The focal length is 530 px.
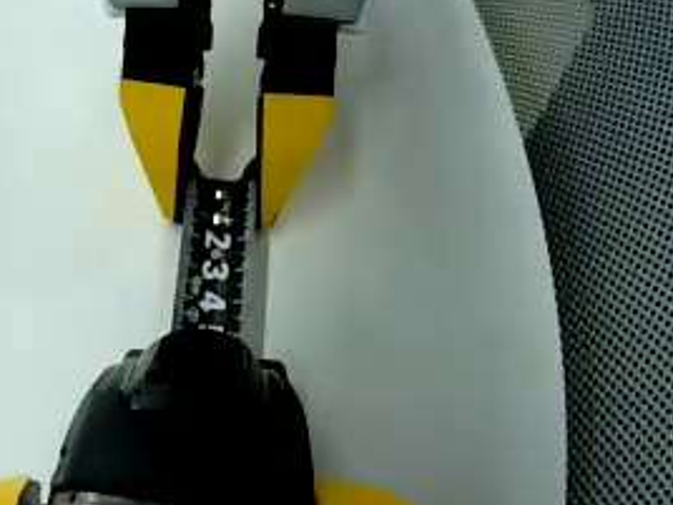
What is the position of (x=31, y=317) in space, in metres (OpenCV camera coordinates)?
(-0.100, 0.023, 0.154)

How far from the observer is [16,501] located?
8.2cm

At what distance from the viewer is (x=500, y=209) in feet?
0.700

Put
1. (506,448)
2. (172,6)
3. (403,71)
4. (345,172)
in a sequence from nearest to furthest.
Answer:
(172,6) → (506,448) → (345,172) → (403,71)

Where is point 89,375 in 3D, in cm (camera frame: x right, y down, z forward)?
(-7.7, 4.0, 15.2)

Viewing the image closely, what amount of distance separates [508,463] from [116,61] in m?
0.223

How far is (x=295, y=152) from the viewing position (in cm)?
16.1

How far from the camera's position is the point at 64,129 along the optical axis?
18.5cm

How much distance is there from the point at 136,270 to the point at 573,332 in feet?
0.609

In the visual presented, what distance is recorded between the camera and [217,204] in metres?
0.175

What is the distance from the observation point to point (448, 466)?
0.168 m

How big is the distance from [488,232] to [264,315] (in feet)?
0.313

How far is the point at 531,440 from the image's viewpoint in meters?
0.178

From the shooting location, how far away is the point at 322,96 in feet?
0.503

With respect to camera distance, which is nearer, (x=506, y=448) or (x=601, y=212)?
(x=506, y=448)

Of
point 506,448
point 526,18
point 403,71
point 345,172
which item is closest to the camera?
point 506,448

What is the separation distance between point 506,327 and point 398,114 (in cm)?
9.7

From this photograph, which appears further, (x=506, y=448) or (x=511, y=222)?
(x=511, y=222)

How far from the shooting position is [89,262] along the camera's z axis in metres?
0.166

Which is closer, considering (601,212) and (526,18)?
(601,212)

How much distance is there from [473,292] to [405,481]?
72mm

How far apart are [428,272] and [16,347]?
0.146 metres

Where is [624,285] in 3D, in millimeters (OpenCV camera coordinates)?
(126, 14, 205)
